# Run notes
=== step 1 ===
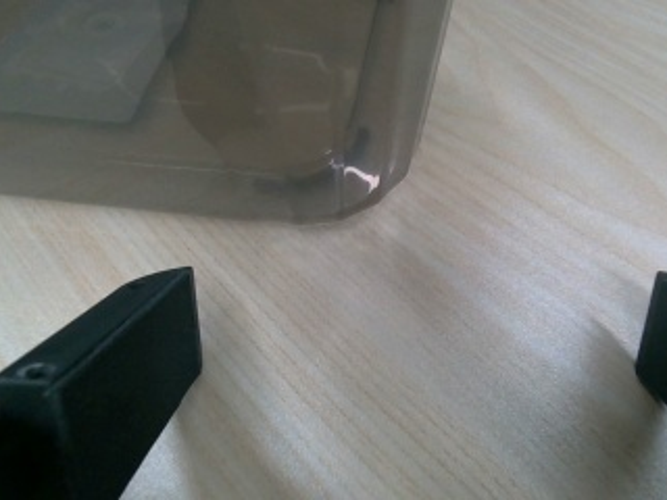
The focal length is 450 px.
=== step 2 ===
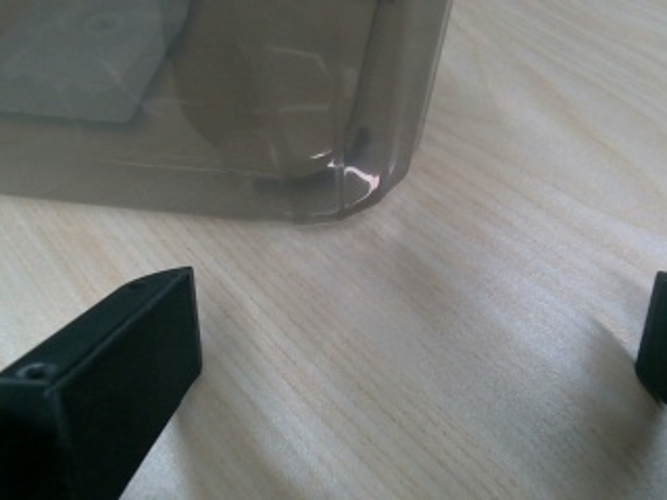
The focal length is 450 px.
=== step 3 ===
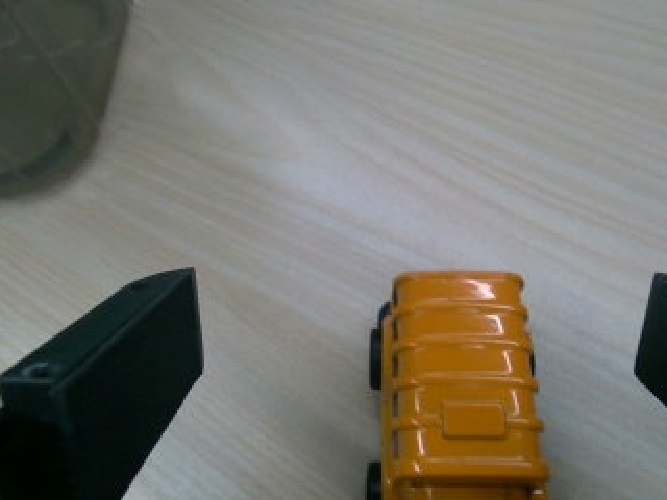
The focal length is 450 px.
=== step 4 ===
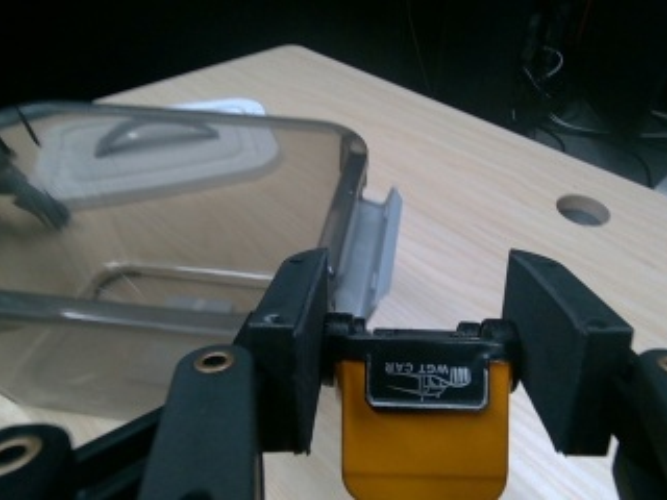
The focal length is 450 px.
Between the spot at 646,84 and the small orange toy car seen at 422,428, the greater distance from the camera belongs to the spot at 646,84.
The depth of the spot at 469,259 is 37 centimetres.
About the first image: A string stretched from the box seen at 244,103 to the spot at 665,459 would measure 13 centimetres.
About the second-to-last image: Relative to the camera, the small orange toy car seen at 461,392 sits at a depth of 9 centimetres.
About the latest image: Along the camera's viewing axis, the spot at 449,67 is 164 centimetres out.
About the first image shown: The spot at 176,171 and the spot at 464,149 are 8 centimetres apart.
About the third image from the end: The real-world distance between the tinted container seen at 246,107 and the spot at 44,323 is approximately 7 centimetres.
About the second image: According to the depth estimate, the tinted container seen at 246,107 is 13 centimetres from the camera.
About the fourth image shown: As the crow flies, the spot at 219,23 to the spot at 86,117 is 92 centimetres.
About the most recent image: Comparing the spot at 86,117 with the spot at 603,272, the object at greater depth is the spot at 603,272.
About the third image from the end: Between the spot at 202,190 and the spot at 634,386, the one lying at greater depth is the spot at 202,190.
